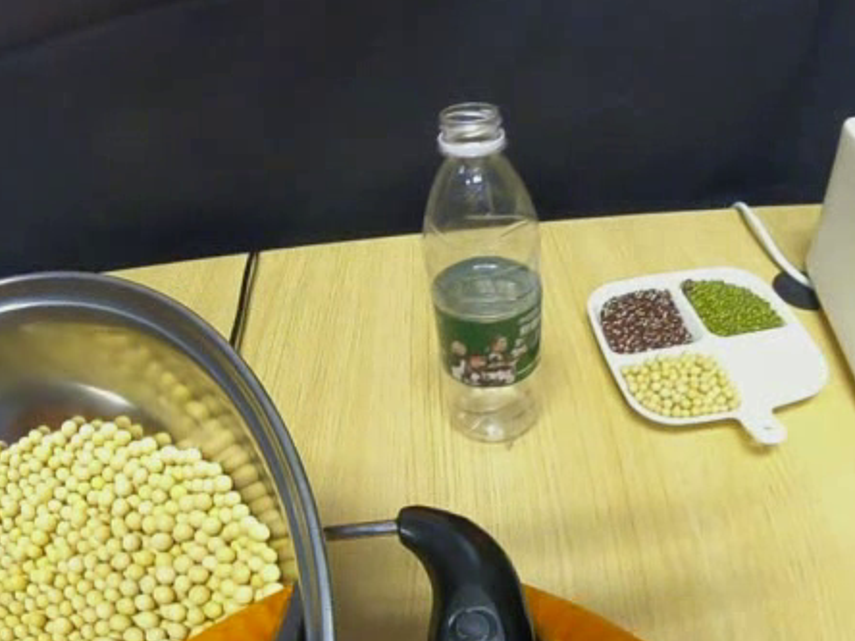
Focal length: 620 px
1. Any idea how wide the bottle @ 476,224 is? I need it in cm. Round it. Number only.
5
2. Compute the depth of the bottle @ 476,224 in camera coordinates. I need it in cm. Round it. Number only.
28
